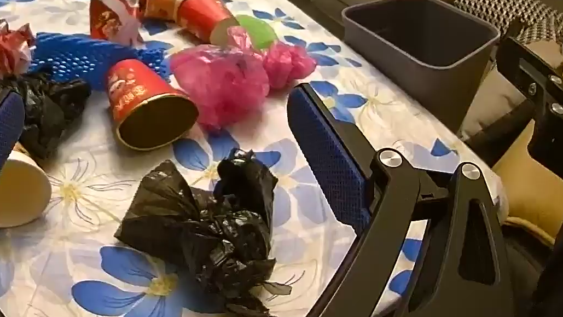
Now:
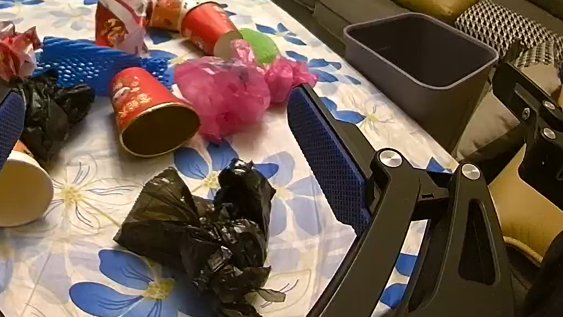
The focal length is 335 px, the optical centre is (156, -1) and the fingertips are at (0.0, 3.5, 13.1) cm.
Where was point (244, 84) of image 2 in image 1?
[242, 71]
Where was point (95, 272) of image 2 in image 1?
[97, 270]
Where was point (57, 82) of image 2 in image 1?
[52, 78]
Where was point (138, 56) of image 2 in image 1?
[133, 48]
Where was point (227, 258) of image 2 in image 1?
[229, 252]
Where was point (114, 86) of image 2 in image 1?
[110, 79]
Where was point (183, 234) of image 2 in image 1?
[183, 230]
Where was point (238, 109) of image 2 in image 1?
[237, 98]
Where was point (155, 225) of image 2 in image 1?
[154, 221]
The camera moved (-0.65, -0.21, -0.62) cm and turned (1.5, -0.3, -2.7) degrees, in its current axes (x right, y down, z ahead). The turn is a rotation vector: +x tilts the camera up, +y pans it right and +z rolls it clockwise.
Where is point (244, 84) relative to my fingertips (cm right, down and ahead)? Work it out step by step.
Same point in image 1: (242, 71)
Lens distortion: small
With the camera's turn undone = (242, 71) rotated by (-1.5, 0.3, 2.7) degrees = (241, 84)
Parallax in x = 241 - 244 = -3 px, too small to triangulate
Estimated depth ≈ 32.0 cm
Right of the camera ≈ 8.9 cm
Down from the camera ≈ 8.5 cm
Offset = (right, down, depth) - fingertips = (8.9, 8.5, 32.0) - (0.0, 3.5, 13.1) = (8.9, 5.0, 18.9) cm
Between the fingers? no
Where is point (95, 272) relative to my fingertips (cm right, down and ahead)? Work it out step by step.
Same point in image 1: (97, 270)
Lens distortion: too large to triangulate
Estimated depth ≈ 17.6 cm
Right of the camera ≈ -4.3 cm
Down from the camera ≈ 19.6 cm
Offset = (right, down, depth) - fingertips = (-4.3, 19.6, 17.6) - (0.0, 3.5, 13.1) = (-4.3, 16.1, 4.5) cm
Between the fingers? no
